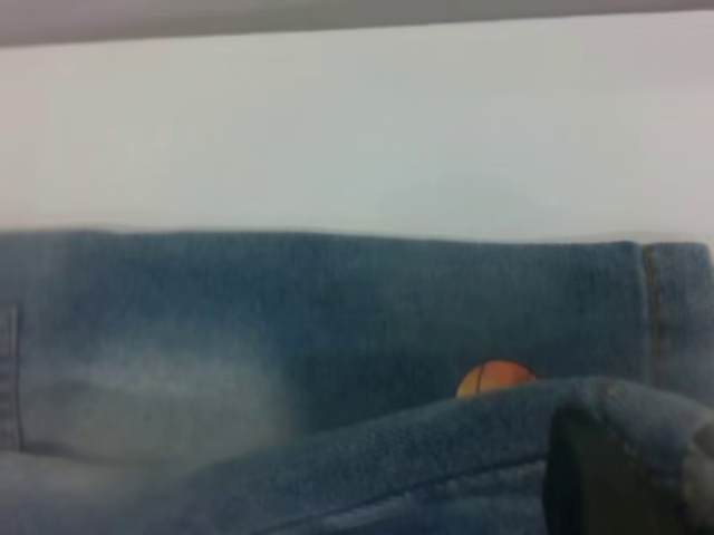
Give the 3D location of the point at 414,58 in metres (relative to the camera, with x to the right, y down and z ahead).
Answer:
(0.025, -0.084, 0.266)

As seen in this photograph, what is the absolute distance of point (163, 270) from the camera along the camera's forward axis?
299 mm

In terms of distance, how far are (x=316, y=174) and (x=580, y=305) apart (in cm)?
10.9

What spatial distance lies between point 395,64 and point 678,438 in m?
0.20

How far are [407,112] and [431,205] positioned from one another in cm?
4.0

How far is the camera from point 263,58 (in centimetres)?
30.0

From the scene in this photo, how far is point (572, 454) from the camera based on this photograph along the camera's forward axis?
4.19 inches

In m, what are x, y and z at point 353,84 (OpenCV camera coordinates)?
(0.001, -0.076, 0.273)

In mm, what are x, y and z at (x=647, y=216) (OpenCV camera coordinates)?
(93, -18, 214)

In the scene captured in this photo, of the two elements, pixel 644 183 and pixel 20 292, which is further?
pixel 20 292

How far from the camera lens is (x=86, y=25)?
0.40 metres

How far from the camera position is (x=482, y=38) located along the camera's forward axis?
0.26 meters

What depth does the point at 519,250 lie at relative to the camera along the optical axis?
0.24 meters

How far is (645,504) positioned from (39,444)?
272 millimetres

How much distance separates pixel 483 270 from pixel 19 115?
272mm

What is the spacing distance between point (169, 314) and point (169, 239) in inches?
1.35

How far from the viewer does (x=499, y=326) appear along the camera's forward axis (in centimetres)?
23.7

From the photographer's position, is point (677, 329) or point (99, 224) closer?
point (677, 329)

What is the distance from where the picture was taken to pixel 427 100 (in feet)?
0.83

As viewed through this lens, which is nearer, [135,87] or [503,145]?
[503,145]

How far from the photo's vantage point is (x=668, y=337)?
21.7 centimetres
